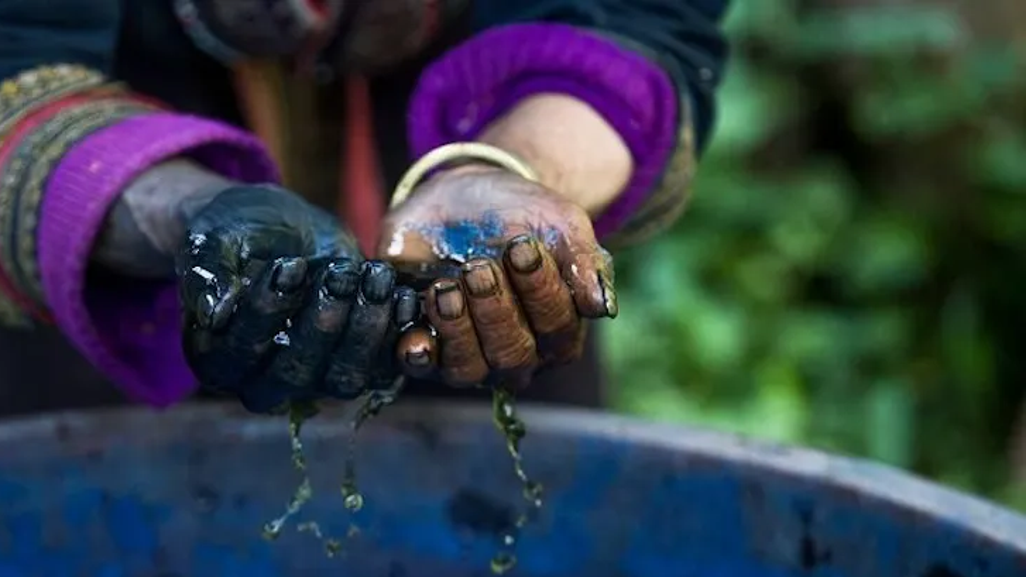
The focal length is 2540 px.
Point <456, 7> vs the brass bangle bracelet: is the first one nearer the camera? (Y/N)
N
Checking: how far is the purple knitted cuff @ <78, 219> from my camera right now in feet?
3.7
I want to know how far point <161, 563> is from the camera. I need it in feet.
4.1
